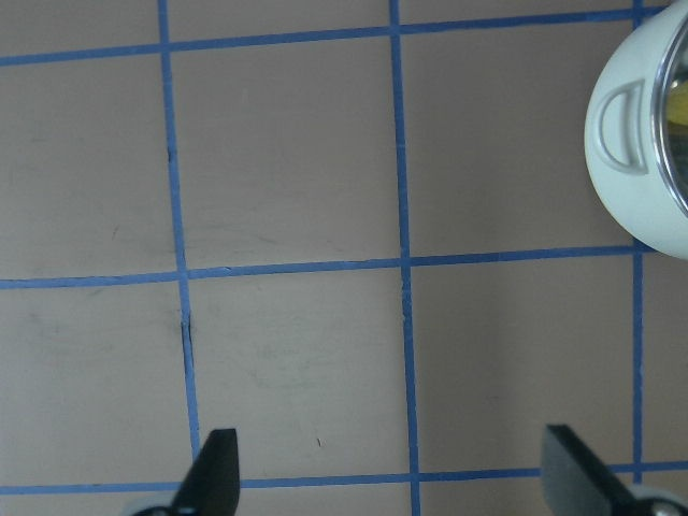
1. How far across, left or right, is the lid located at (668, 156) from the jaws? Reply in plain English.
With respect to the gripper tips, the lateral displacement of the lid located at (668, 156) is 9.2 in right.
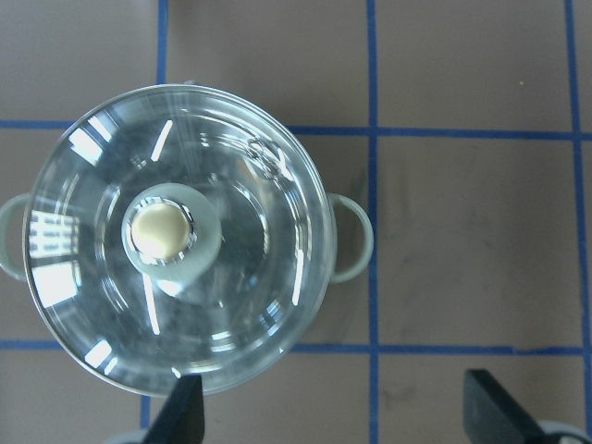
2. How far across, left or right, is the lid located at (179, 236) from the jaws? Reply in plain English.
With respect to the gripper tips, the lateral displacement of the lid located at (179, 236) is 3.7 in left.
